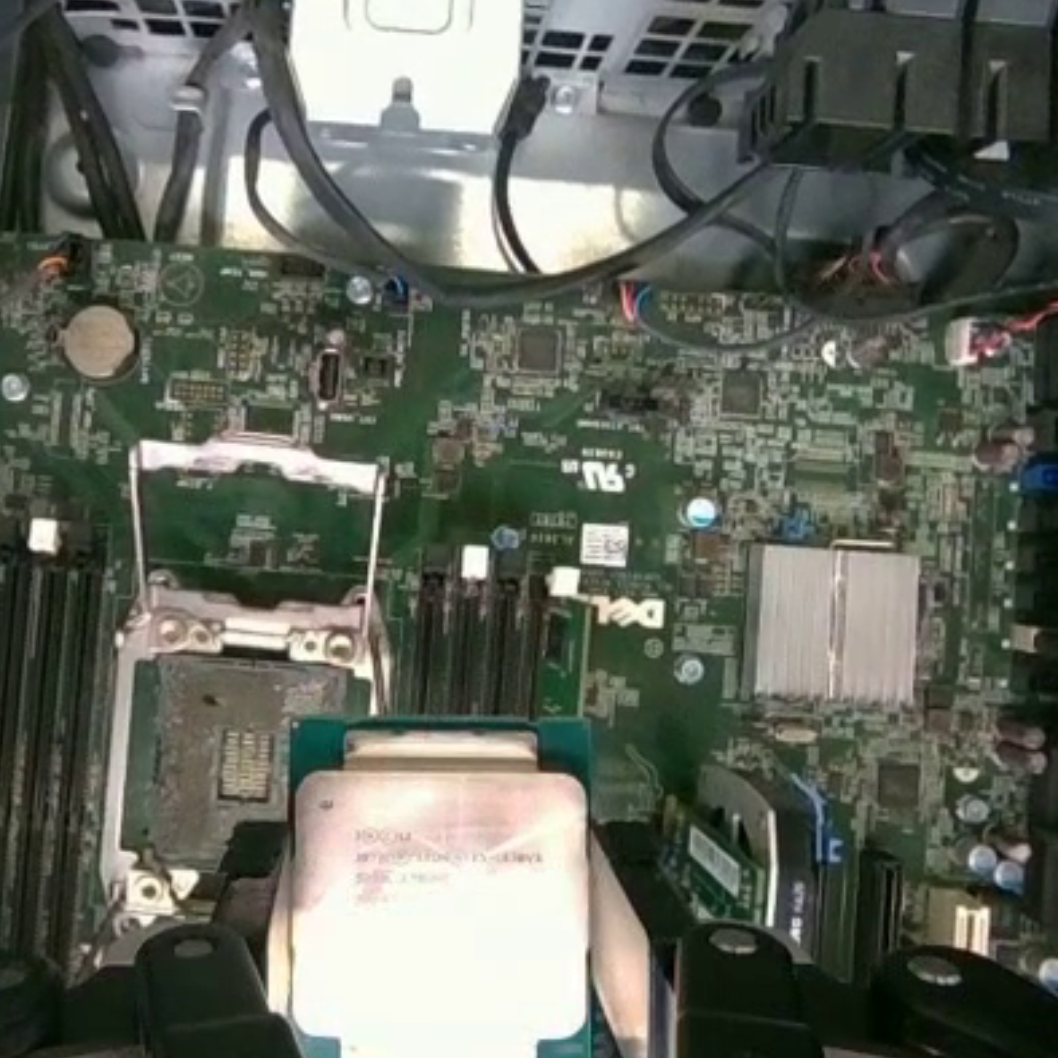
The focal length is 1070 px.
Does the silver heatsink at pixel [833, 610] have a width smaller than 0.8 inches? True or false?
false
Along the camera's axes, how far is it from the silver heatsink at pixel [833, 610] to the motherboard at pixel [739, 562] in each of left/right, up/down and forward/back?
1 inch to the left / 0 inches up / 0 inches forward
